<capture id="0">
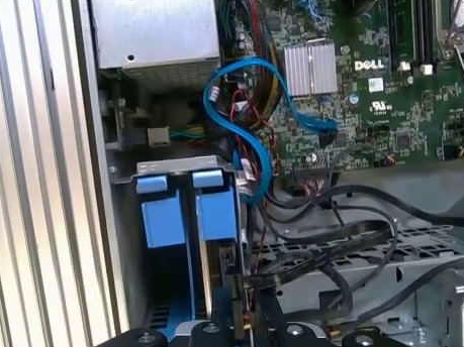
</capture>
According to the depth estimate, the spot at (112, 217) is 205 mm from the camera.
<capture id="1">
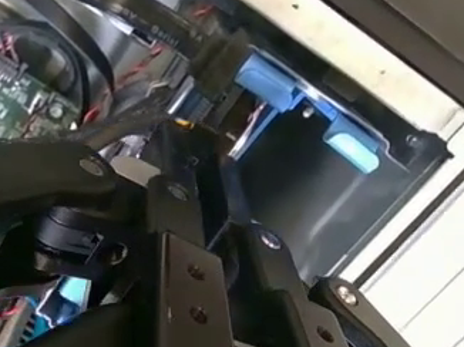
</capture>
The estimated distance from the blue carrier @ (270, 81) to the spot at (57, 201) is 76 mm.
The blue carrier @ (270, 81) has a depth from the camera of 155 mm.
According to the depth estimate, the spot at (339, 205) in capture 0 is 382 mm from the camera.
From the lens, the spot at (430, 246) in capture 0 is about 325 mm away.
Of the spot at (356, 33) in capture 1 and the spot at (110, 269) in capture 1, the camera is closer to the spot at (110, 269) in capture 1.
